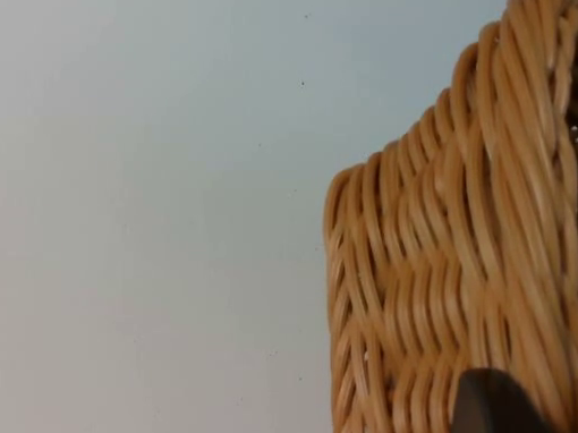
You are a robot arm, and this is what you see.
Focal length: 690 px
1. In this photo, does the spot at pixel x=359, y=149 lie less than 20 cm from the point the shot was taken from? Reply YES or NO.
NO.
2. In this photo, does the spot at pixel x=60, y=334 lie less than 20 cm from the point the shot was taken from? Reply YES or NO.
NO.
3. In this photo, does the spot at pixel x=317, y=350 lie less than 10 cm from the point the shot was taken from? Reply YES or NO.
NO.
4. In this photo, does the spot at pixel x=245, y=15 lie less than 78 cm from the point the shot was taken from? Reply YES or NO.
YES.
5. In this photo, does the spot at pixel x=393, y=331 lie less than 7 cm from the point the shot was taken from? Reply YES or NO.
NO.
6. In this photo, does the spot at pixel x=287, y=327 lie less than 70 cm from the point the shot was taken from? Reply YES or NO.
YES.
